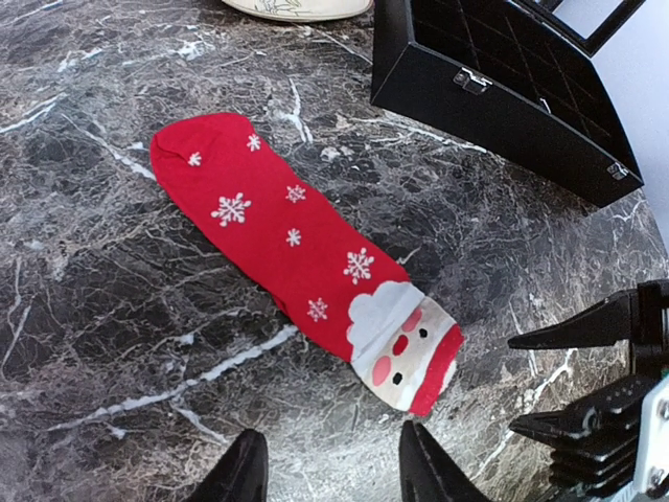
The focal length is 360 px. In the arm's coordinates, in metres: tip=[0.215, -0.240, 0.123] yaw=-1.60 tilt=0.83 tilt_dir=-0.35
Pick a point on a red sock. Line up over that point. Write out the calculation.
Red sock: pixel (294, 251)
Where the gripper would land: (267, 410)
Gap right in the picture ≈ 0.013 m
Gap up in the picture ≈ 0.096 m
Picture right, in the arm's axes = (cos(yaw), sin(yaw)) = (cos(-1.60), sin(-1.60)) = (-0.029, -1.000)
Picture up, in the arm's axes = (-sin(yaw), cos(yaw)) = (1.000, -0.029)
Move = gap right × picture right + gap up × picture up = 0.013 × (-0.029, -1.000) + 0.096 × (1.000, -0.029) = (0.096, -0.016) m
New position = tip + move = (0.215, -0.240) + (0.096, -0.016) = (0.311, -0.256) m
Distance to move = √(0.096² + (-0.016)²) = 0.097 m
Already lined up (within 0.02 m)? 0.097 ≥ 0.02, so no
